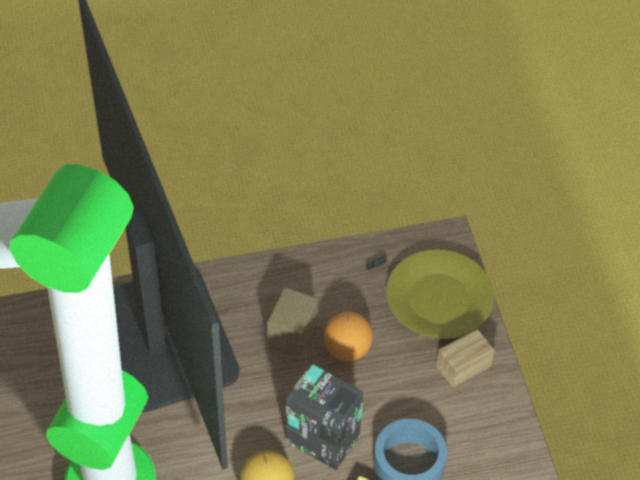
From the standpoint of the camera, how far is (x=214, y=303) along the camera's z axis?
2.274m

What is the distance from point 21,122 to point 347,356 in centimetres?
148.3

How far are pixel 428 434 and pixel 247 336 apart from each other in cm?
31.8

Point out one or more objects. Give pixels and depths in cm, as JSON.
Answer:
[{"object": "plate", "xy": [440, 294], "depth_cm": 228.6}]

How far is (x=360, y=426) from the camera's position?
2120mm

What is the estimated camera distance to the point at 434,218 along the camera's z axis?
3.271m

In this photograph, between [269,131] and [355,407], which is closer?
[355,407]

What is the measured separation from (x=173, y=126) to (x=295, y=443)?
142.8cm

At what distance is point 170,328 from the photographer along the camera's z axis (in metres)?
2.102

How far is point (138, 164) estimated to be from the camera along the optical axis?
1929 mm

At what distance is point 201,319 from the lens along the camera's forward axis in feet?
5.857

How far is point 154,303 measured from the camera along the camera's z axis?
210.5 cm

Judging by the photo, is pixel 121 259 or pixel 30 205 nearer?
pixel 30 205

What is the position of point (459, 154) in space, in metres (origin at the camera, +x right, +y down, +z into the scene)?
(0.310, -0.190, 3.377)

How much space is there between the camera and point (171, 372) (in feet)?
7.185

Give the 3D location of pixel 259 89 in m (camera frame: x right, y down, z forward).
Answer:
(-0.139, -0.345, 3.481)

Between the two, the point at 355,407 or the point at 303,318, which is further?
the point at 303,318

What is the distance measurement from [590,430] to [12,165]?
1368 millimetres
